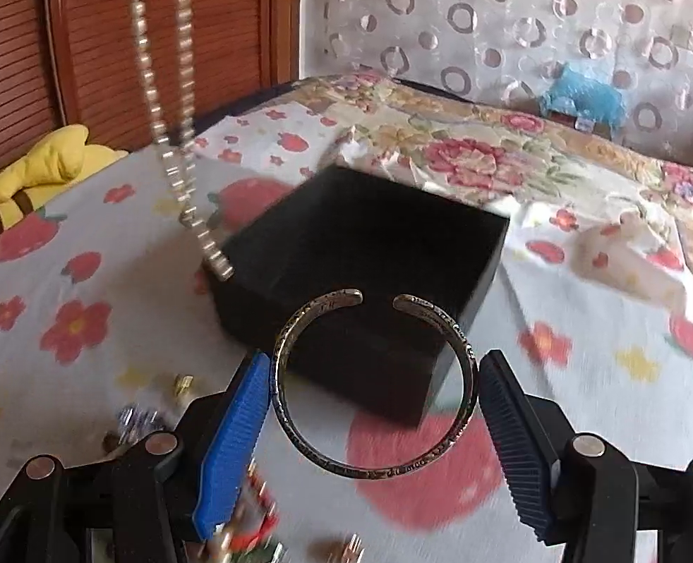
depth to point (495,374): 10.2 cm
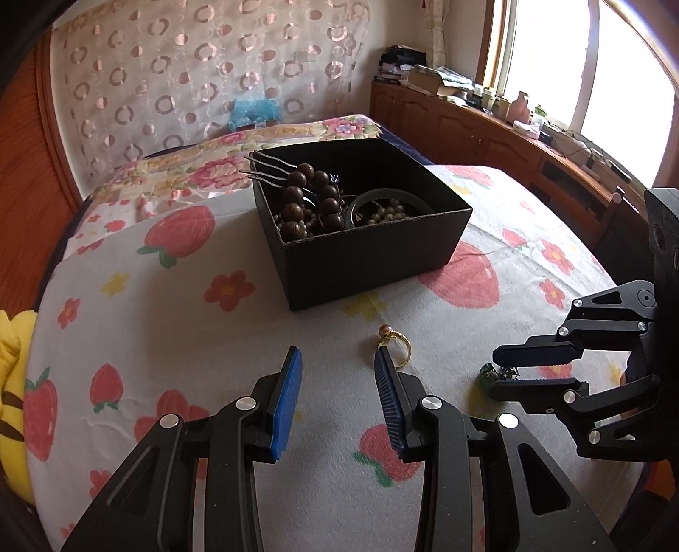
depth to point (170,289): 16.6 cm
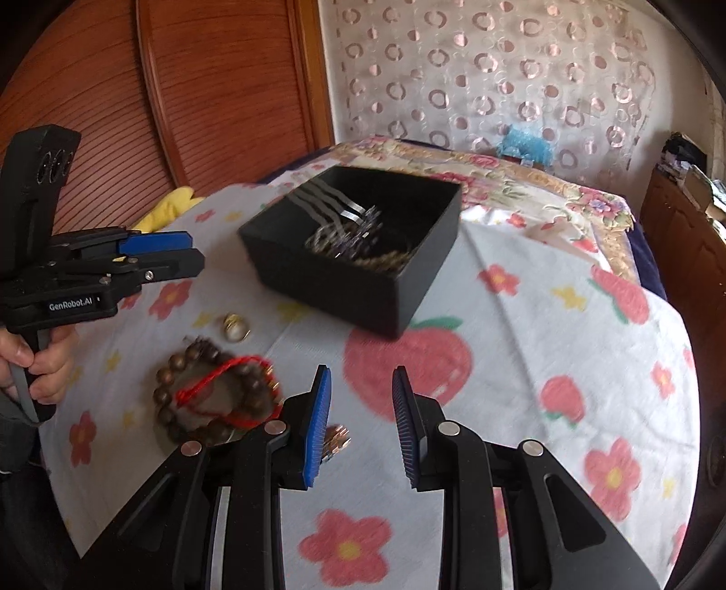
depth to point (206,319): 20.6 cm
